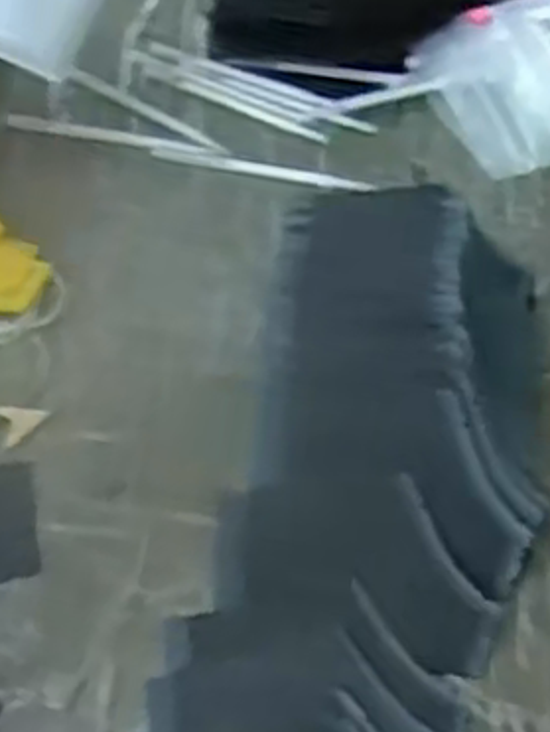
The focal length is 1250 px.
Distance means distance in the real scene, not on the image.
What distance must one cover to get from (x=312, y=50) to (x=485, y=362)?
0.765 ft

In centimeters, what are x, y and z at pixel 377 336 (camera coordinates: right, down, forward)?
(4.0, -1.1, 48.8)

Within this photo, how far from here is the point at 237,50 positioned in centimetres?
66.5

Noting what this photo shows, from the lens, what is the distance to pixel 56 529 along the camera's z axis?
0.499m

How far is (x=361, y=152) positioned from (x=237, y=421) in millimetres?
174

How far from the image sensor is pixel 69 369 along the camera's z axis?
1.785 ft

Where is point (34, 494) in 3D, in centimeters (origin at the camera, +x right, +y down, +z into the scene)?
(-9.8, 5.3, 50.8)

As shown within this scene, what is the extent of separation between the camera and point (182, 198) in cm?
61.1

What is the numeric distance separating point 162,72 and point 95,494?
0.257m

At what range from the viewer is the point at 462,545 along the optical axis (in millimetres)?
471

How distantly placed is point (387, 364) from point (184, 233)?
5.92 inches

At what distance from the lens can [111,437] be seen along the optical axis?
524mm

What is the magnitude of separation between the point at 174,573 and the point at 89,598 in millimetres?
34

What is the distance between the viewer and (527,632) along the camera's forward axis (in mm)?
462

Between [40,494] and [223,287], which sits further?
[223,287]

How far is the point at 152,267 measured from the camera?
581 mm

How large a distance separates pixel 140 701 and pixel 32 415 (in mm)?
140

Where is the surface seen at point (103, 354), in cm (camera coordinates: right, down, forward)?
(-7.5, -0.5, 54.9)

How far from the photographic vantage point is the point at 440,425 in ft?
1.571
